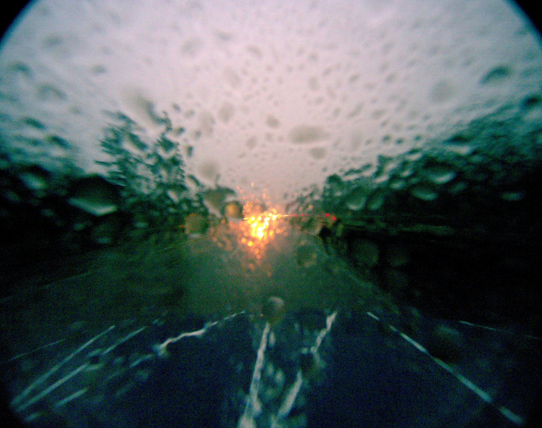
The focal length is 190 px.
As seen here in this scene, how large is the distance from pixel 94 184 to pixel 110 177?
132ft

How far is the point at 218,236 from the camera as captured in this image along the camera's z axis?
1563cm

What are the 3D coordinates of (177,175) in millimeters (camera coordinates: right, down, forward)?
(-24979, -10801, 50115)

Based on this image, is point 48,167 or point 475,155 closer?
point 48,167

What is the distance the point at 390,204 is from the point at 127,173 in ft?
210

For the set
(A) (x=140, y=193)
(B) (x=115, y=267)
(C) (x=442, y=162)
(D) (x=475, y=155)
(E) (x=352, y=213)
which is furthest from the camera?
(E) (x=352, y=213)

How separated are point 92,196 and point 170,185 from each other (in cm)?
3719

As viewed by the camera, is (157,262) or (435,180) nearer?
(157,262)

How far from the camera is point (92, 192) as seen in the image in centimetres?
1412

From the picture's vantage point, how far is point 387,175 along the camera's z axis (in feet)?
138

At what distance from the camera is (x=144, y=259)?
8.01 m

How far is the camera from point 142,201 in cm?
4175

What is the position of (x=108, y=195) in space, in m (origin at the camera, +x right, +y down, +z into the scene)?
(-53.86, -6.85, 62.55)

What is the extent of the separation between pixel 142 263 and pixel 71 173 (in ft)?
125

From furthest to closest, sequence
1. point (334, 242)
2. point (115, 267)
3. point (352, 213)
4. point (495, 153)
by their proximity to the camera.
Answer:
1. point (352, 213)
2. point (495, 153)
3. point (334, 242)
4. point (115, 267)

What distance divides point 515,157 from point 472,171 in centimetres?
456

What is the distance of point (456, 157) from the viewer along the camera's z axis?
1414 inches

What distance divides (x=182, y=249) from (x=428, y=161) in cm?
5176

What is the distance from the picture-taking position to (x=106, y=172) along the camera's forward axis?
150ft

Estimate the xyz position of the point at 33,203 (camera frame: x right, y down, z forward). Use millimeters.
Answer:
(-13803, -741, 11019)

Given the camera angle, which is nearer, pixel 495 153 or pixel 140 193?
pixel 495 153

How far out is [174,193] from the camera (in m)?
58.1

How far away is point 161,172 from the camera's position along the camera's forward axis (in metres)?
49.9
